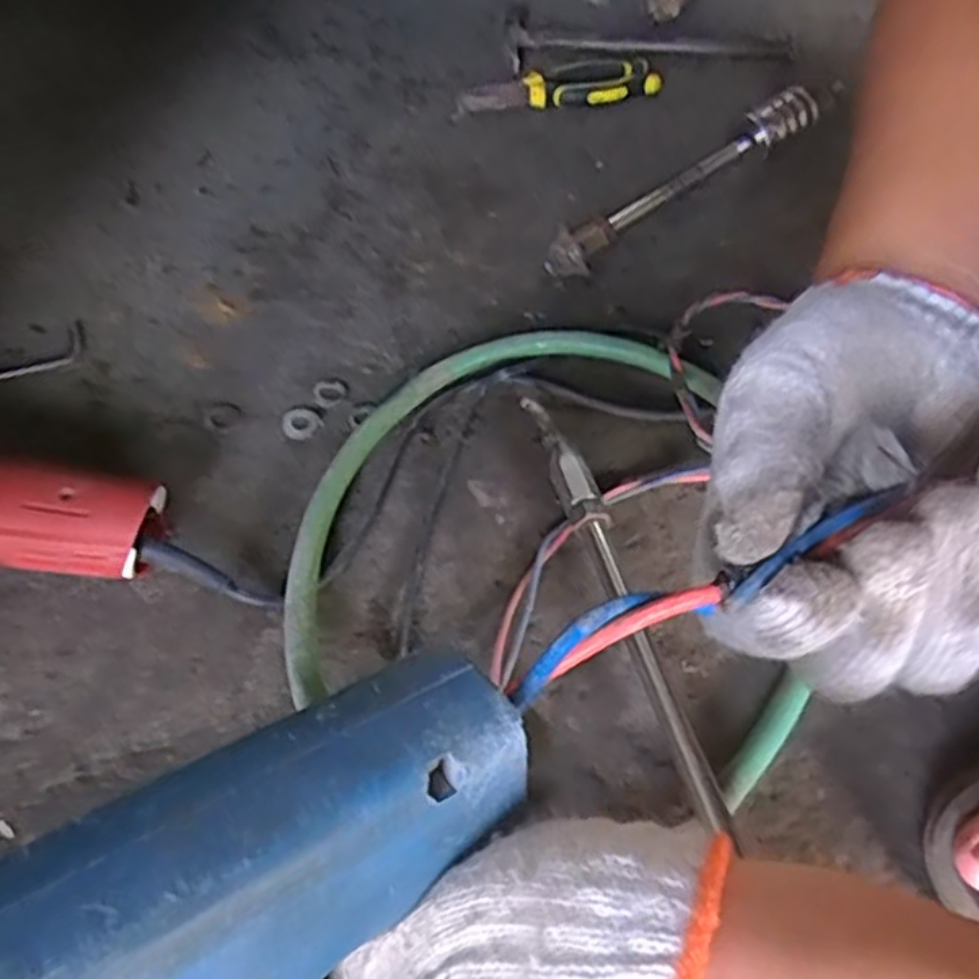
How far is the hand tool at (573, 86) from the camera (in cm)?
83.7
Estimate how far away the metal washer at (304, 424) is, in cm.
58.4
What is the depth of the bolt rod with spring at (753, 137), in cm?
74.8
